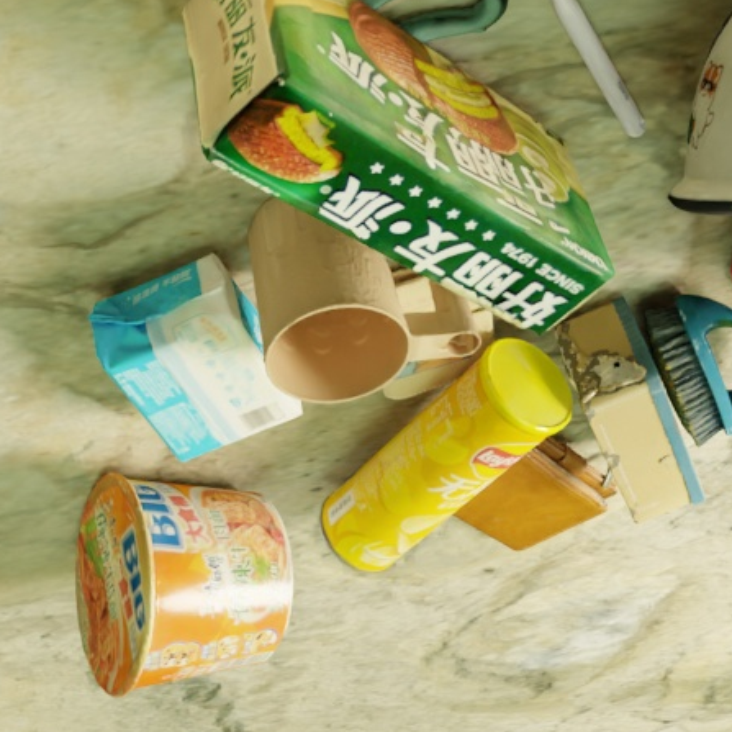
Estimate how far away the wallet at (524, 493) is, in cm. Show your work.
Opposite edges: (490, 536), (583, 457)
Physical size ≈ 9.2 cm
Size in pixels = √((583 - 490)² + (536 - 457)²) = 122 px
Focal length ≈ 1500 px
Depth = focal length · physical size / size in pixels = 1500 · 9.2 / 122 = 113.1 cm
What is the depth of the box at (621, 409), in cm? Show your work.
Opposite edges: (589, 310), (671, 512)
Physical size ≈ 15.2 cm
Size in pixels = √((671 - 589)² + (512 - 310)²) = 218 px
Depth = focal length · physical size / size in pixels = 1500 · 15.2 / 218 = 104.6 cm
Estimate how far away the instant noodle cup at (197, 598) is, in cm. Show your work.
Opposite edges: (122, 474), (122, 695)
Physical size ≈ 15.4 cm
Size in pixels = 695 - 474 = 221 px
Depth = focal length · physical size / size in pixels = 1500 · 15.4 / 221 = 104.5 cm
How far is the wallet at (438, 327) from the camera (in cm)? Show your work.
Opposite edges: (402, 271), (402, 400)
Physical size ≈ 8.4 cm
Size in pixels = 400 - 271 = 129 px
Depth = focal length · physical size / size in pixels = 1500 · 8.4 / 129 = 97.7 cm
